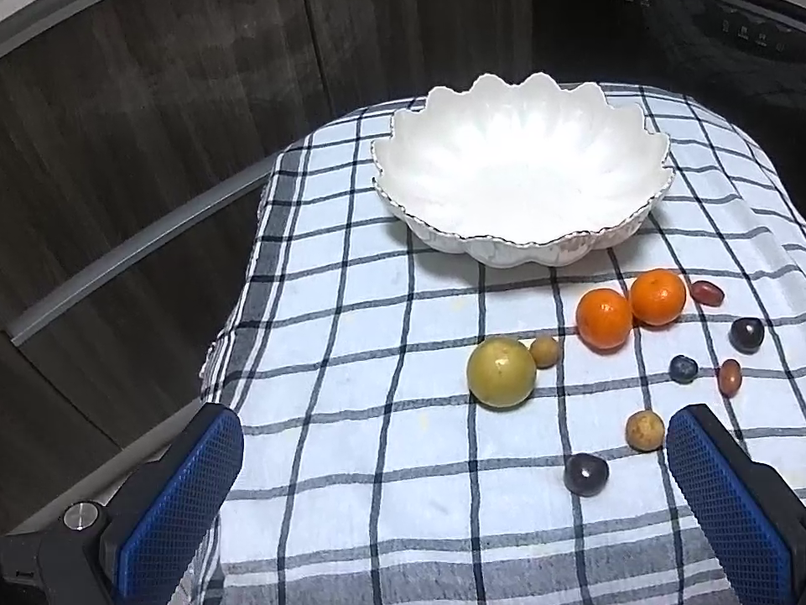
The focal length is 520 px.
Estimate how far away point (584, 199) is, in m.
0.502
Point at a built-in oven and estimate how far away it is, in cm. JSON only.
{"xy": [703, 25], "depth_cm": 61.6}
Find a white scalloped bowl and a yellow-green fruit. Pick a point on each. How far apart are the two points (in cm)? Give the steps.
White scalloped bowl: pixel (522, 173), depth ≈ 54.2 cm
Yellow-green fruit: pixel (501, 372), depth ≈ 33.1 cm
Offset across the image ≈ 17.1 cm
Depth offset = 54.2 - 33.1 = 21.1 cm
Distance = √(offset across the image² + depth offset²) = √(17.1² + 21.1²) = 27.2 cm
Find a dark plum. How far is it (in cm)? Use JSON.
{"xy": [585, 475], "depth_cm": 29.2}
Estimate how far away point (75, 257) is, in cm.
55.5
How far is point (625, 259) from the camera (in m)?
0.447
